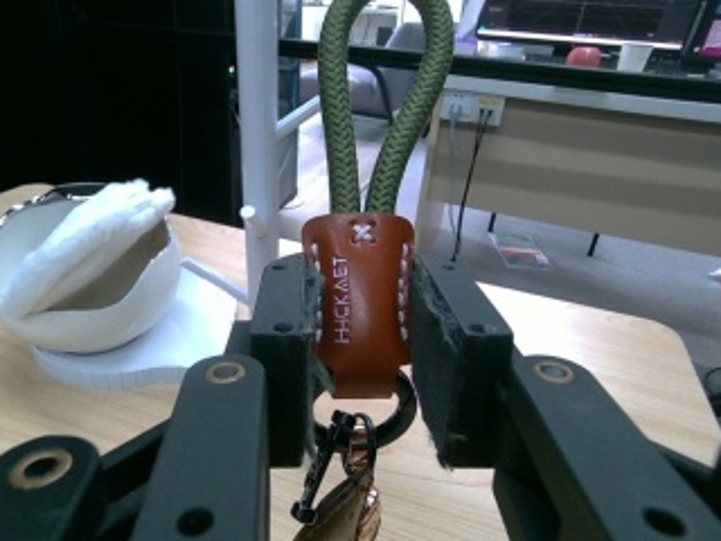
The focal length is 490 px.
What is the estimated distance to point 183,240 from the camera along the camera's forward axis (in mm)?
546

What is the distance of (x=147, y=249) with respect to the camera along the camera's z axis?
34.4 centimetres

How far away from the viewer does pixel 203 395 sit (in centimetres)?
6.2

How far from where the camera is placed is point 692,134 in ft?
4.266

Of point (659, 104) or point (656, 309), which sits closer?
point (659, 104)

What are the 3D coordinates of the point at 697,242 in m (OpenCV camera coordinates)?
(0.925, -0.078, 1.424)

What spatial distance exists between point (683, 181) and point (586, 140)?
26.8 centimetres

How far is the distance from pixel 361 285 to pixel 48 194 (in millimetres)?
360

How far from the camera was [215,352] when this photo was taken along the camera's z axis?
36.4 cm

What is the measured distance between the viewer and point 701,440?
36.0 cm

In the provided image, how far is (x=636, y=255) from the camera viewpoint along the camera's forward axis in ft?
6.991

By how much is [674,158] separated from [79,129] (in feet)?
5.226

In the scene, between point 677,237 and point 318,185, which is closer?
point 677,237

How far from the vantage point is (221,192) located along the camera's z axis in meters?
1.570

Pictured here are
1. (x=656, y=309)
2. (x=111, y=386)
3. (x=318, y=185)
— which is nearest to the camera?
(x=111, y=386)

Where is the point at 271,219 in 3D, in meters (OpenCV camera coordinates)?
(-0.051, -0.029, 0.278)

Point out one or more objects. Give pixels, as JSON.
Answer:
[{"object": "clip", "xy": [341, 440]}]

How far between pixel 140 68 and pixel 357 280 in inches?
57.69
